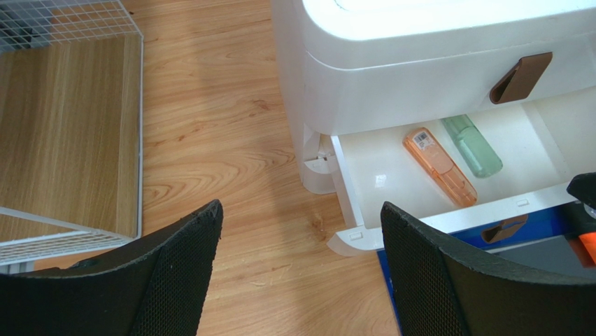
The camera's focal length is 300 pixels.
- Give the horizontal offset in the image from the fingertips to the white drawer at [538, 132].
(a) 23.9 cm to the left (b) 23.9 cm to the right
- b
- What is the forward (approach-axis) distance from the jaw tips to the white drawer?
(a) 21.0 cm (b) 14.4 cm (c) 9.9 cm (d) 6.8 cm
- b
